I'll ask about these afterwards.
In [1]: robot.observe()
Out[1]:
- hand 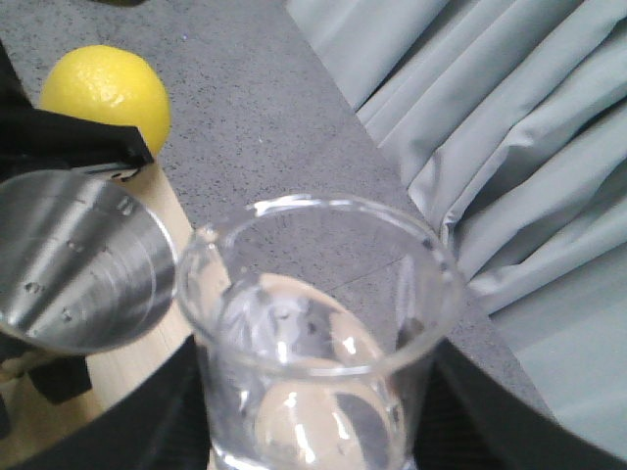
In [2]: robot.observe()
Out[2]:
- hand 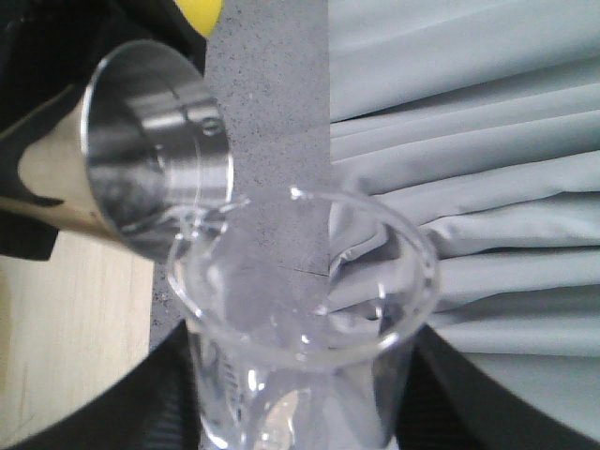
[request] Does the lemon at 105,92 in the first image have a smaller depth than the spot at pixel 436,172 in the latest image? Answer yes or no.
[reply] Yes
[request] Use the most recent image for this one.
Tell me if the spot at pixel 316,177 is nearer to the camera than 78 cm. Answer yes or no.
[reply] Yes
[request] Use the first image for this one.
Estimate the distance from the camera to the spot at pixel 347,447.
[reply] 7.8 cm
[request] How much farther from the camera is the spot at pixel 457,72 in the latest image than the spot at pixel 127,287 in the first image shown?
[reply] 42.4 cm
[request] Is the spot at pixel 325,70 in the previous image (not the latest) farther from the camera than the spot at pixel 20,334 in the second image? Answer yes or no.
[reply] Yes
